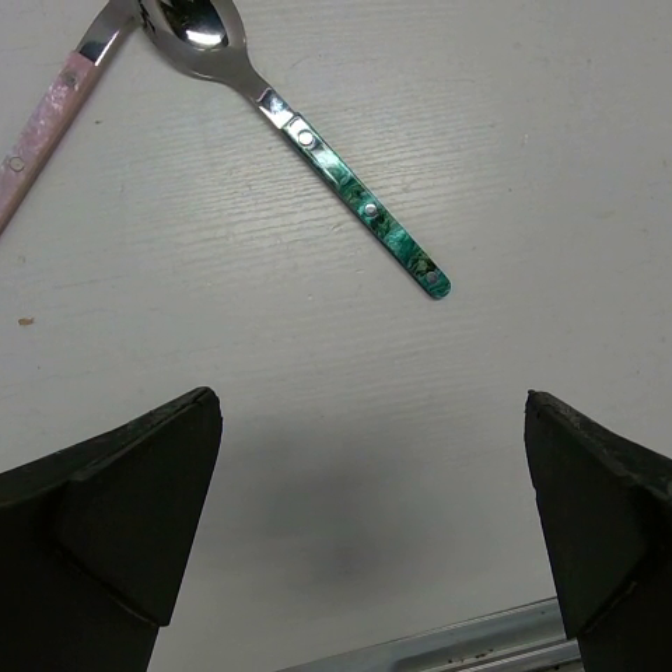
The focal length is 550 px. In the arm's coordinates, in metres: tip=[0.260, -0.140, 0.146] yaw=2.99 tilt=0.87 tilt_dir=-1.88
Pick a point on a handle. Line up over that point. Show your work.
Handle: at (56, 111)
Spot straight below the gripper: (333, 364)
Error right in the picture ≈ -0.127 m
Error up in the picture ≈ 0.118 m
Picture right, in the arm's axes = (cos(yaw), sin(yaw)) = (cos(2.99), sin(2.99)) = (-0.989, 0.151)
Picture up, in the arm's axes = (-sin(yaw), cos(yaw)) = (-0.151, -0.989)
Move = error right * picture right + error up * picture up = -0.127 * (-0.989, 0.151) + 0.118 * (-0.151, -0.989) = (0.108, -0.136) m
Goal = tip + move = (0.260, -0.140) + (0.108, -0.136) = (0.368, -0.276) m
Length of the move = sqrt(0.108^2 + (-0.136)^2) = 0.174 m
Lined up before moving (within 0.02 m)? 0.174 >= 0.02, so no
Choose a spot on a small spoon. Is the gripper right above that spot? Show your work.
Small spoon: at (199, 34)
Spot straight below the gripper: (333, 364)
Error right in the picture ≈ -0.063 m
Error up in the picture ≈ 0.153 m
Picture right, in the arm's axes = (cos(yaw), sin(yaw)) = (cos(2.99), sin(2.99)) = (-0.989, 0.151)
Picture up, in the arm's axes = (-sin(yaw), cos(yaw)) = (-0.151, -0.989)
Move = error right * picture right + error up * picture up = -0.063 * (-0.989, 0.151) + 0.153 * (-0.151, -0.989) = (0.039, -0.161) m
Goal = tip + move = (0.260, -0.140) + (0.039, -0.161) = (0.299, -0.301) m
Length of the move = sqrt(0.039^2 + (-0.161)^2) = 0.166 m
Lined up (within 0.02 m)? 0.166 >= 0.02, so no
